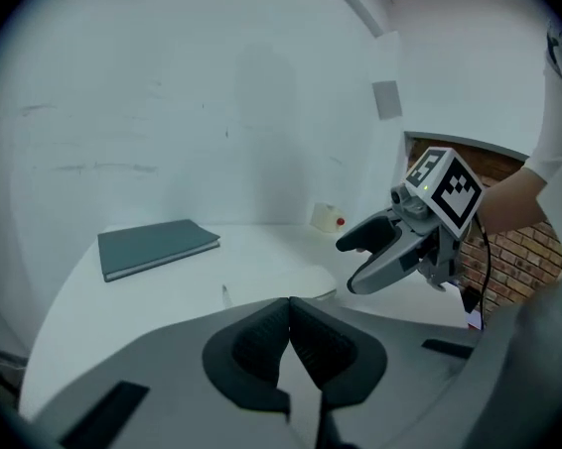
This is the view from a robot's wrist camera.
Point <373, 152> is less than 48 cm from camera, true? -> No.
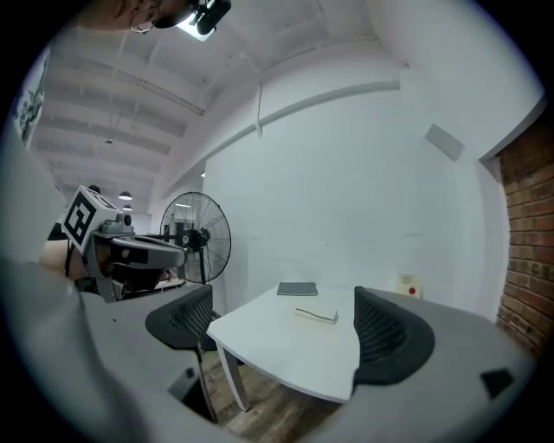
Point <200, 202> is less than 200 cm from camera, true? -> Yes.
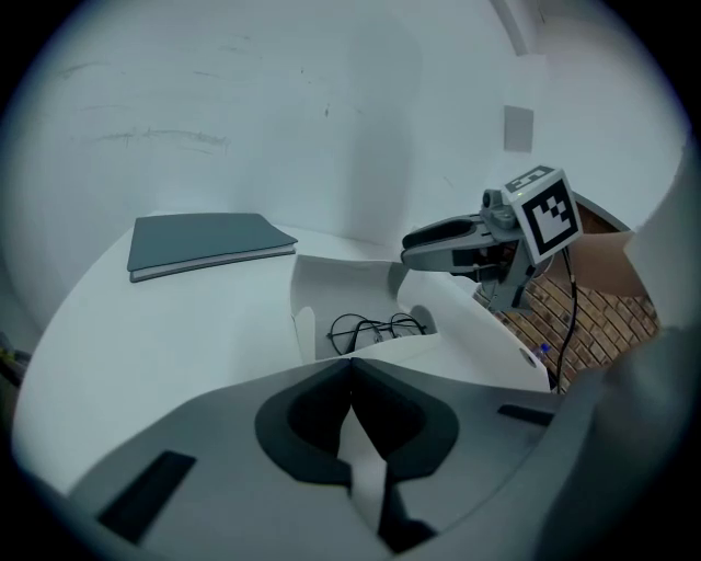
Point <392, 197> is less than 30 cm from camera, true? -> No.
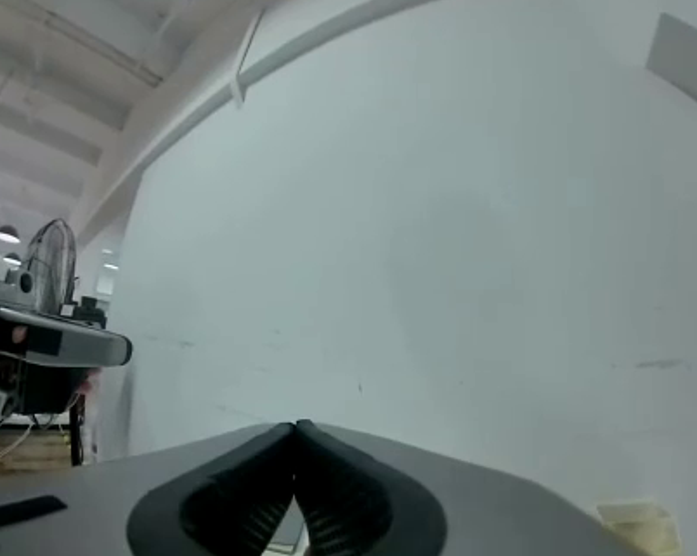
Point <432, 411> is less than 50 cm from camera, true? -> Yes.
